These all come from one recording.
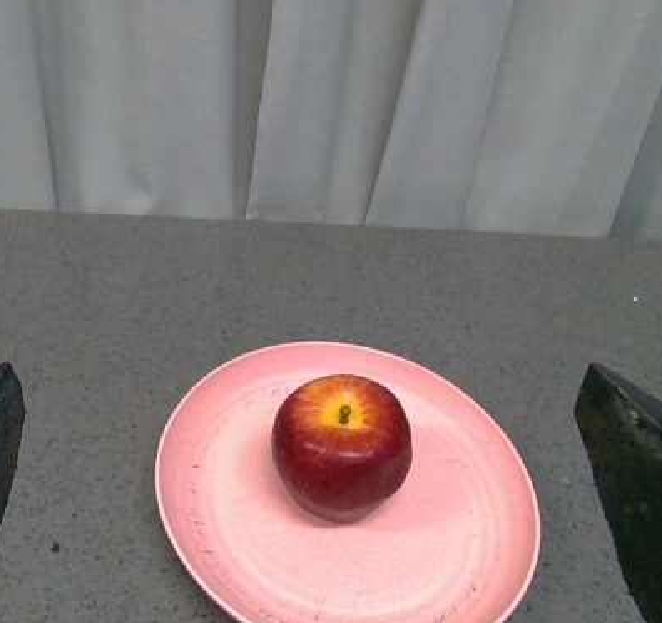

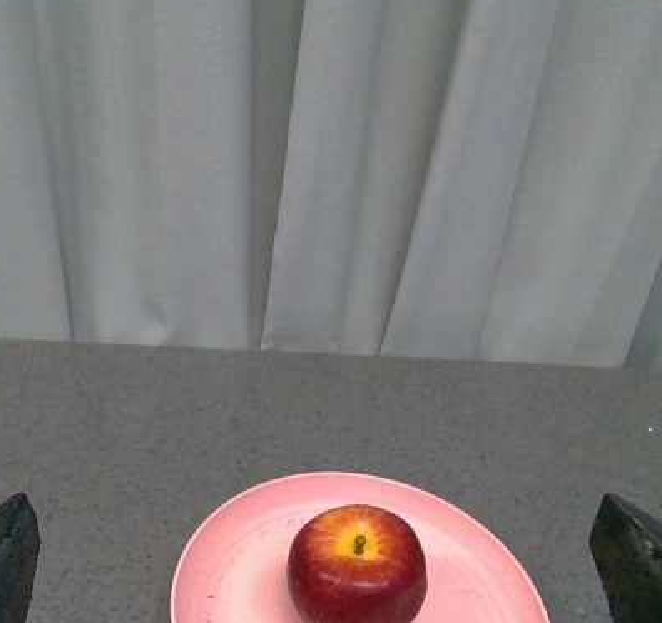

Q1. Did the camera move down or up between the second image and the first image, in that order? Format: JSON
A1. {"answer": "down"}

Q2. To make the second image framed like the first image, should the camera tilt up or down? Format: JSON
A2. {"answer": "down"}

